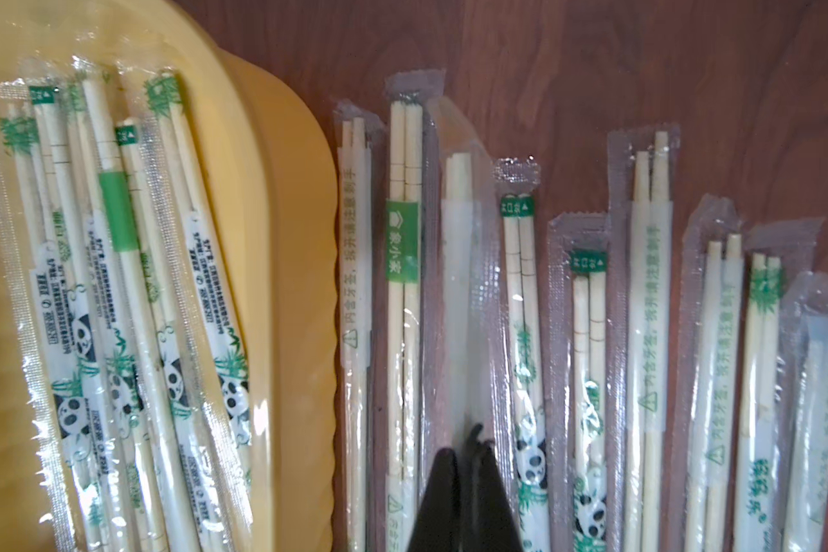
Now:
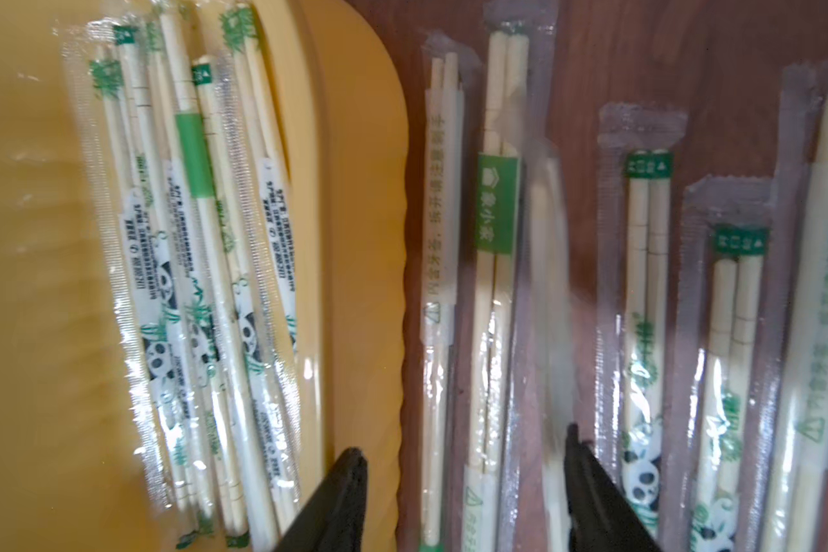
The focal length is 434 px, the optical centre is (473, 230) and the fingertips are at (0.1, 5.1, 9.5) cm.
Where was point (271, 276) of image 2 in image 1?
[198, 321]
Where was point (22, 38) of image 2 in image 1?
out of view
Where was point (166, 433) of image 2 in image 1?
[79, 494]
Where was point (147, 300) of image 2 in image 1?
[60, 355]
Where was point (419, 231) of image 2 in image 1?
[339, 269]
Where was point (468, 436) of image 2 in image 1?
[387, 448]
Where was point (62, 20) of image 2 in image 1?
out of view
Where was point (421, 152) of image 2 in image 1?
[336, 199]
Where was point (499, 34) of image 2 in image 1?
[398, 103]
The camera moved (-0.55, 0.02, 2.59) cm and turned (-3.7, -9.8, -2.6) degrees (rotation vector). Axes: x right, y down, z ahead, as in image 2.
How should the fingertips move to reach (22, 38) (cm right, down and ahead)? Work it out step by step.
Match in image 1: out of view, so can't triangulate
Depth: about 14.7 cm
Right of the camera: about -15.4 cm
Down from the camera: about -6.1 cm
From the fingertips = (right, down, depth) - fingertips = (-15.4, -6.1, 14.7) - (0.1, 5.1, 9.5) = (-15.5, -11.2, 5.2) cm
Between the fingers? no
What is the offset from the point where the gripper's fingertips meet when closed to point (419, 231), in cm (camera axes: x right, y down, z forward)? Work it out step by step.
Match in image 1: (339, 269)
Lens distortion: small
With the camera's turn undone = (339, 269) rotated by (3.7, 9.8, 2.6) degrees = (416, 236)
Parallax in y = 236 - 231 = 5 px, too small to triangulate
Depth: about 13.6 cm
Right of the camera = (x - centre x) * depth / focal length = (419 - 473) * 13.6 / 434 = -1.7 cm
Down from the camera = (y - centre y) * depth / focal length = (231 - 230) * 13.6 / 434 = 0.0 cm
From the fingertips = (right, down, depth) - fingertips = (-1.7, 0.0, 13.6) - (0.1, 5.1, 9.5) = (-1.8, -5.1, 4.1) cm
Between the fingers? no
